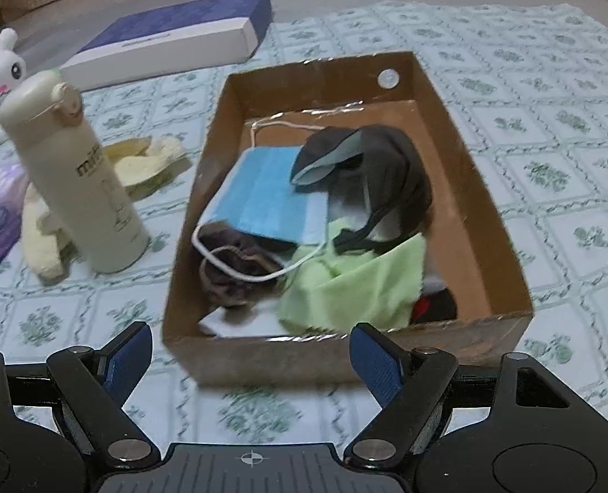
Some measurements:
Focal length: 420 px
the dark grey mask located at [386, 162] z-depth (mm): 269
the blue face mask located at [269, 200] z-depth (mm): 336
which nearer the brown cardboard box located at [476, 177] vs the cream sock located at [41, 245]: brown cardboard box
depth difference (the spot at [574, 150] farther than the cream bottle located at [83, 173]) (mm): 107
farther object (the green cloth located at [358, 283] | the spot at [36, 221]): spot at [36, 221]
